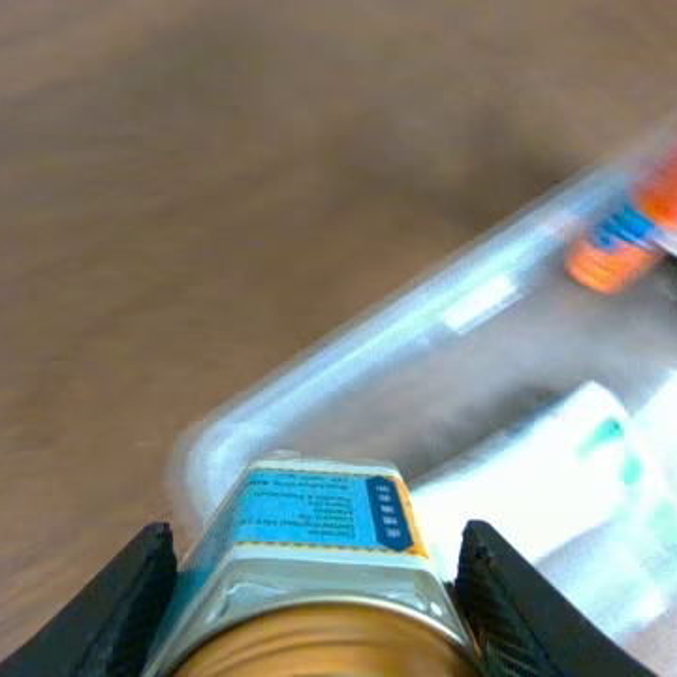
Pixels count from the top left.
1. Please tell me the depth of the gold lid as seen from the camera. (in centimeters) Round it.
7 centimeters
